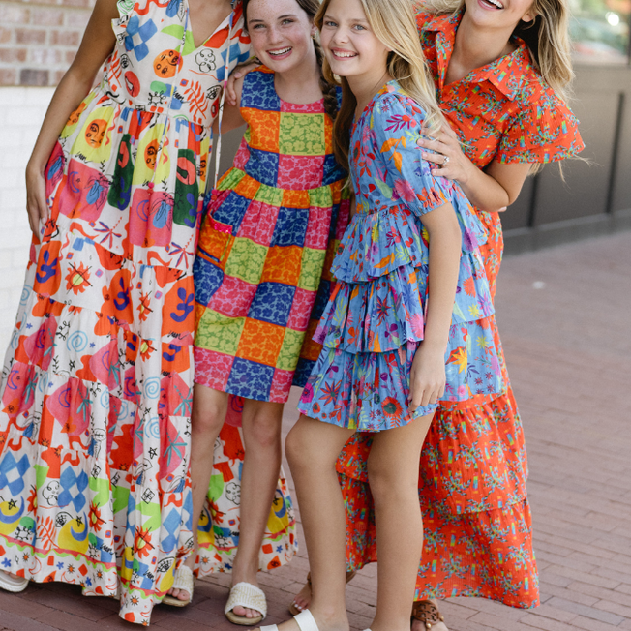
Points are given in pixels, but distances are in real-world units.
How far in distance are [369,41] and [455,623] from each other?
165 centimetres

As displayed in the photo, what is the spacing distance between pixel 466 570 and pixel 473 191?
3.25 ft

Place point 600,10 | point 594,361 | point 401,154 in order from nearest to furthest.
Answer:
point 401,154
point 594,361
point 600,10

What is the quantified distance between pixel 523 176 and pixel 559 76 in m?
0.26

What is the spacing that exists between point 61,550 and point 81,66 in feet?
4.13

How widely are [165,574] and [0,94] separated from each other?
96.8 inches

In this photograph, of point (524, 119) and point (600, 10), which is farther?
point (600, 10)

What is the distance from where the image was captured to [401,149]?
2995 mm

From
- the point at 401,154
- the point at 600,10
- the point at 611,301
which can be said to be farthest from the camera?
the point at 600,10

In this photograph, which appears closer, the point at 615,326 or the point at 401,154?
the point at 401,154

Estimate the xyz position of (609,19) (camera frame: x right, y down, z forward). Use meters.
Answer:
(2.47, -2.48, 11.16)

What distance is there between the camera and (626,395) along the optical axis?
254 inches

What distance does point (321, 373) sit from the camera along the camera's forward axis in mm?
3184

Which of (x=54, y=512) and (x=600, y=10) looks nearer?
(x=54, y=512)

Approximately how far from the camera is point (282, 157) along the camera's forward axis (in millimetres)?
3277

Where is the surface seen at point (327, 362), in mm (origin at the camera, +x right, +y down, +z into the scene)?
(29, 112, 3187)

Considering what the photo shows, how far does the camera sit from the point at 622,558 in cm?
436

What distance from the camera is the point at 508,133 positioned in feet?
10.7

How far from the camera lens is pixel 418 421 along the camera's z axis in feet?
10.3

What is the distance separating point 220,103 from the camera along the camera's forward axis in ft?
11.4

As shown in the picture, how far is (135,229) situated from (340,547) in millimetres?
946

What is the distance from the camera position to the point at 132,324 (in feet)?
11.1

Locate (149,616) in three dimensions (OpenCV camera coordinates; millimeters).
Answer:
(-414, 751, 3344)
